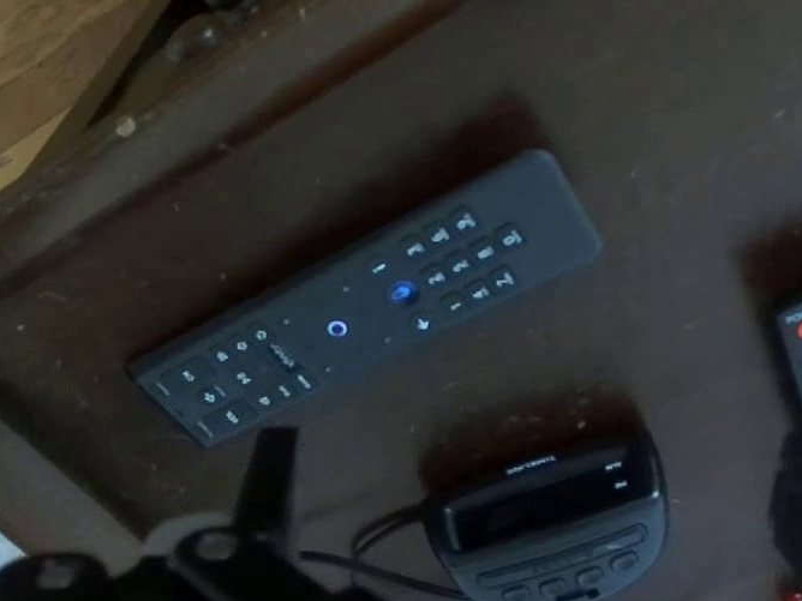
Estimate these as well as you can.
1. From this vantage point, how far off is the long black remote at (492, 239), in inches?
~11.4 inches
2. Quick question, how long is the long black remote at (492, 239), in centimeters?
~16.6 centimeters
